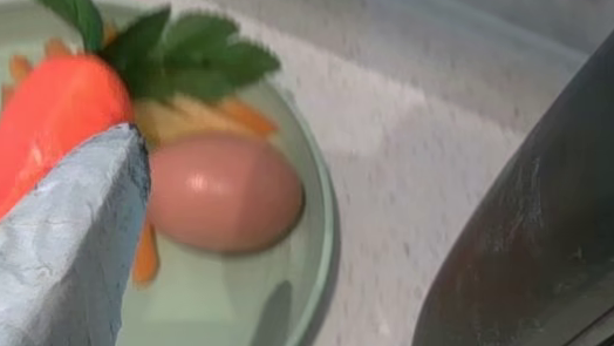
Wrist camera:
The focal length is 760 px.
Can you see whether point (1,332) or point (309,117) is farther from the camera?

Point (309,117)

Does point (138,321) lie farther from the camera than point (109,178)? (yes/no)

Yes

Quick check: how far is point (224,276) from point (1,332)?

Approx. 20.4cm

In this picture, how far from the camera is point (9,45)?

Approx. 33.0cm

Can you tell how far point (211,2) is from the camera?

Approx. 37.6cm

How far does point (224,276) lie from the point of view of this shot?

Approx. 28.9cm

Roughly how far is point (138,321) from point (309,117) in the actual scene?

Approx. 12.1cm

